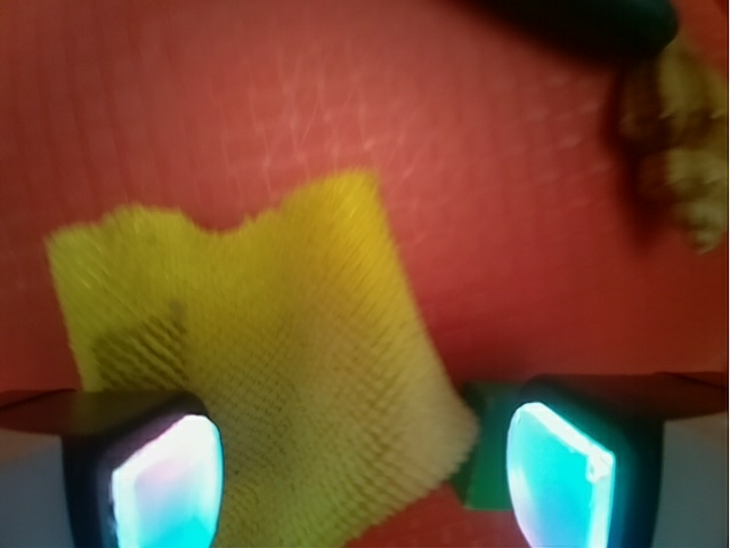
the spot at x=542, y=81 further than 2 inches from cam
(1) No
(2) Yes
(2)
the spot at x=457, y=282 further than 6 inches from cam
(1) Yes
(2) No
(2)
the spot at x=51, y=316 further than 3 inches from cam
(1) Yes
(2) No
(1)
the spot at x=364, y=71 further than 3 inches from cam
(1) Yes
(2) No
(1)
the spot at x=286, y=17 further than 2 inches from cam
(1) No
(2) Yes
(2)
